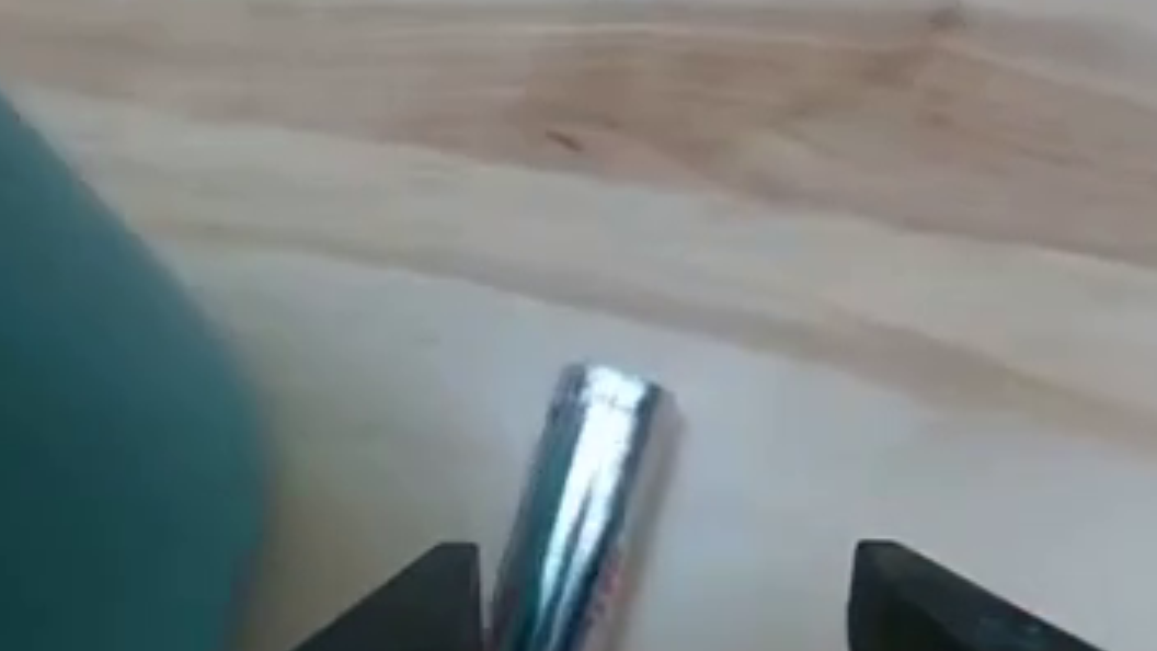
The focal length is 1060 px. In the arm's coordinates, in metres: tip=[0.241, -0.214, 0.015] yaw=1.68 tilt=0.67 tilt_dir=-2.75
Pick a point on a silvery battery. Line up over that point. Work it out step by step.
Silvery battery: pixel (573, 544)
Where the gripper would land: (683, 606)
Offset right in the image: about -0.013 m
Offset up in the image: about 0.007 m
Image right, in the arm's axes = (cos(yaw), sin(yaw)) = (cos(1.68), sin(1.68)) = (-0.109, 0.994)
Image up, in the arm's axes = (-sin(yaw), cos(yaw)) = (-0.994, -0.109)
Move = offset right * image right + offset up * image up = -0.013 * (-0.109, 0.994) + 0.007 * (-0.994, -0.109) = (-0.006, -0.014) m
Target = tip + move = (0.241, -0.214) + (-0.006, -0.014) = (0.235, -0.228) m
Length of the move = sqrt((-0.006)^2 + (-0.014)^2) = 0.015 m
Lined up already (within 0.02 m)? 0.015 < 0.02, so yes
